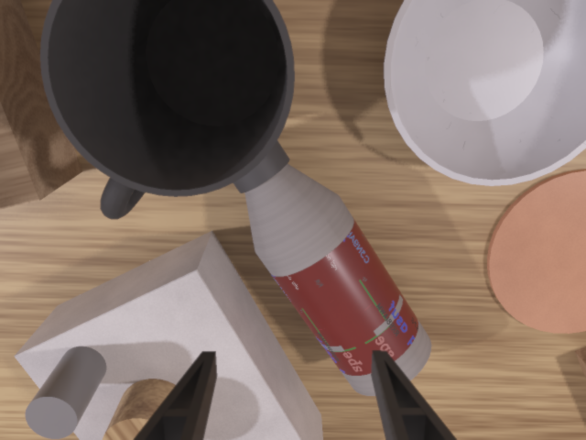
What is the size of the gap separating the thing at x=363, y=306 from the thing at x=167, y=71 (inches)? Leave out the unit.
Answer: 0.3
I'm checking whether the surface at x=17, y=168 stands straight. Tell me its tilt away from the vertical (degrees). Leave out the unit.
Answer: 90
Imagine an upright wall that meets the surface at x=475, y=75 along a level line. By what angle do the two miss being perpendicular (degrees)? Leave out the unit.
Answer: 0
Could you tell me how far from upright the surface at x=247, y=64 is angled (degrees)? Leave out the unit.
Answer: 90
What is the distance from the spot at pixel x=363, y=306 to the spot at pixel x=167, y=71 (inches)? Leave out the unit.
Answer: 6.0
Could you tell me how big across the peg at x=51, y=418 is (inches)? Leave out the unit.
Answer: 0.9
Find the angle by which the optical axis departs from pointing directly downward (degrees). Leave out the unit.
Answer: 19
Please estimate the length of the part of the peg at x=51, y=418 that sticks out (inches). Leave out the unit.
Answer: 1.5
